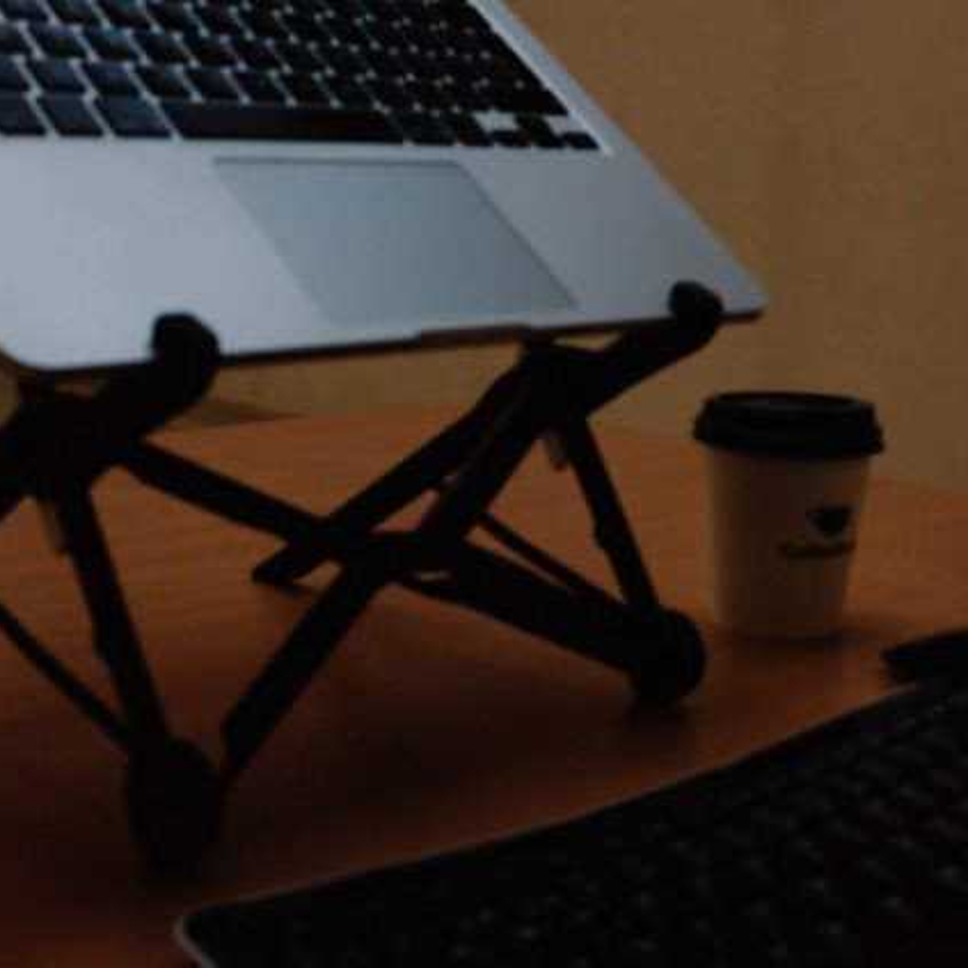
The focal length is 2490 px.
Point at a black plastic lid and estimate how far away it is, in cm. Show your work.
Location: (790, 424)
Opposite edges: (699, 419), (882, 431)
Size in the image = √((882 - 699)² + (431 - 419)²) = 183 px
Physical size ≈ 7.8 cm
Distance from the camera = focal length × physical size / size in the image = 2490 × 7.8 / 183 = 106.1 cm
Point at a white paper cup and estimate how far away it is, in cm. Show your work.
Location: (783, 506)
Opposite edges: (776, 637), (792, 394)
Size in the image = √((792 - 776)² + (637 - 394)²) = 244 px
Physical size ≈ 10.5 cm
Distance from the camera = focal length × physical size / size in the image = 2490 × 10.5 / 244 = 107.2 cm
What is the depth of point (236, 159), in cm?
90.0
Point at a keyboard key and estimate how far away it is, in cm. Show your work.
Location: (280, 122)
Opposite edges: (168, 115), (399, 133)
Size in the image = √((399 - 168)² + (133 - 115)²) = 232 px
Physical size ≈ 8.6 cm
Distance from the camera = focal length × physical size / size in the image = 2490 × 8.6 / 232 = 92.3 cm
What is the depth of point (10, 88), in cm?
86.6
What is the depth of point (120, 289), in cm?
82.2
